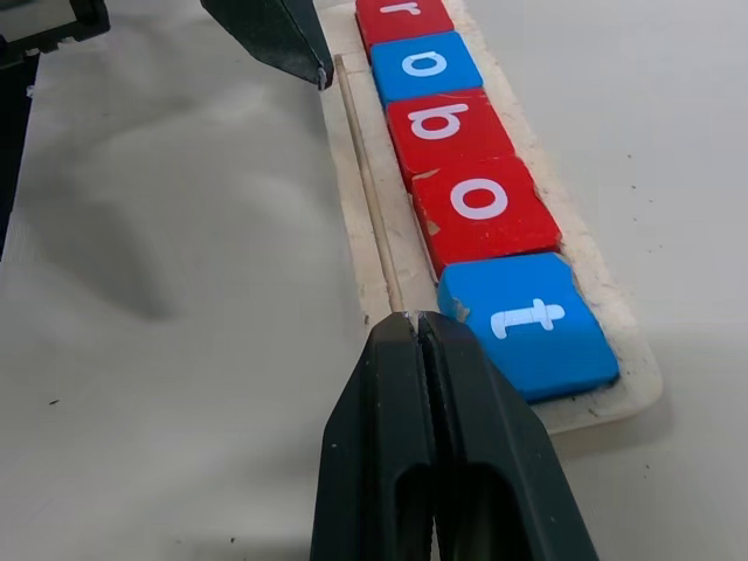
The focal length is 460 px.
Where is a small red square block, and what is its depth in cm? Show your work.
Position in the image: (482, 210)
Edges: (420, 225), (539, 199)
Size in pixels = sqrt((539 - 420)^2 + (225 - 199)^2) = 122 px
True size ≈ 3.0 cm
Depth = focal length * true size / size in pixels = 460 * 3.0 / 122 = 11.3 cm
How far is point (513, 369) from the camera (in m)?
0.090
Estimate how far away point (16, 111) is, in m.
0.167
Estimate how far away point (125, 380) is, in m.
0.109
